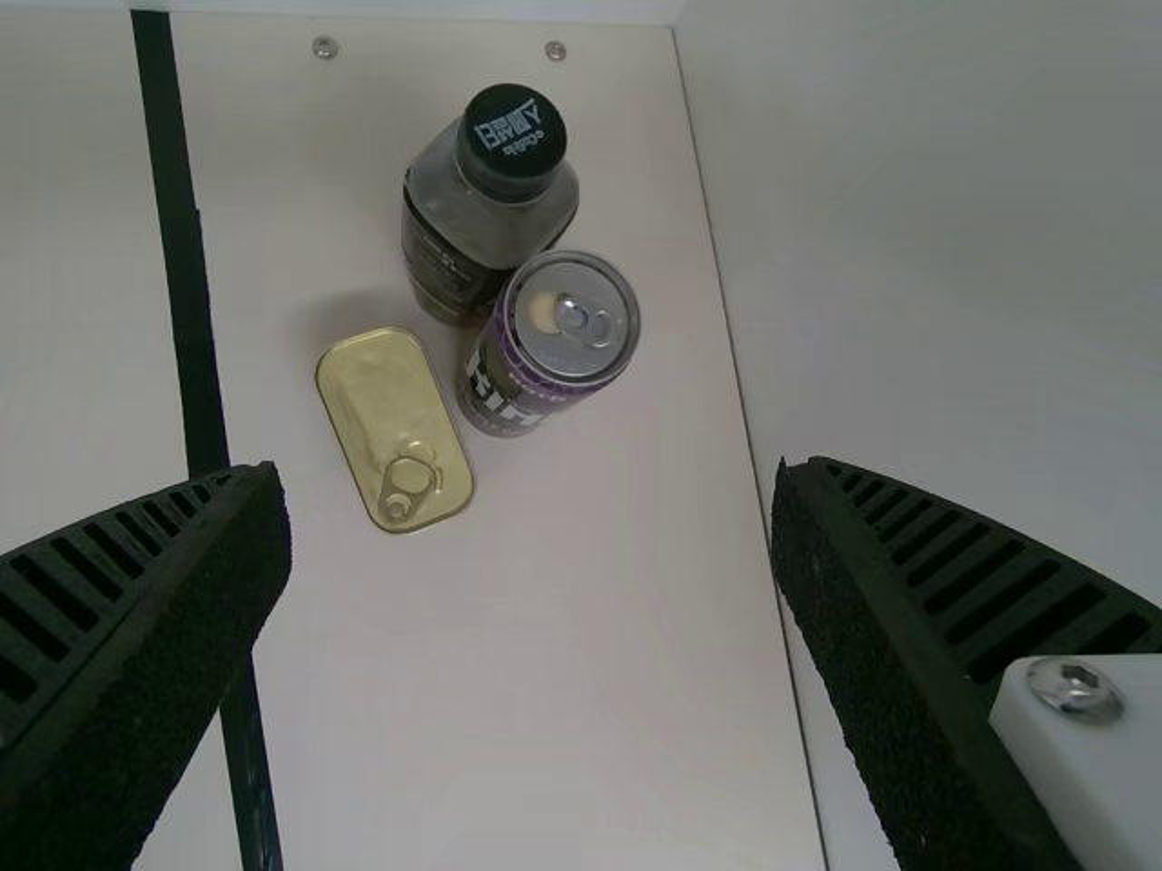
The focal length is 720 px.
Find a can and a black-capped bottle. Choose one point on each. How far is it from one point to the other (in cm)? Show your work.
Can: at (558, 336), depth ≈ 27.2 cm
Black-capped bottle: at (491, 191), depth ≈ 27.1 cm
Gap in the image plane ≈ 6.1 cm
Depth gap = 27.2 - 27.1 = 0.1 cm
Distance = √(gap in the image plane² + depth gap²) = √(6.1² + 0.1²) = 6.1 cm
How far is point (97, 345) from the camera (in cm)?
36.0
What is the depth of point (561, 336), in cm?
27.2
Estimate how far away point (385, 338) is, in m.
0.35
